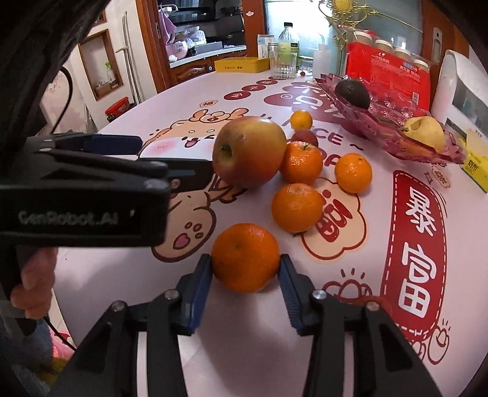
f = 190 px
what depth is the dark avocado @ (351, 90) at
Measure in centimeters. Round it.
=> 19cm.
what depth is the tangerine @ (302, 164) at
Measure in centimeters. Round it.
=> 16cm.
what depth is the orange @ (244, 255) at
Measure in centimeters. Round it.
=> 10cm.
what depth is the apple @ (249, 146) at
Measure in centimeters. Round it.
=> 13cm.
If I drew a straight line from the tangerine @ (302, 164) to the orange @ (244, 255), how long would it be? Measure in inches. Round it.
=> 4in.
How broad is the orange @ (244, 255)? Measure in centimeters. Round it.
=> 4cm.
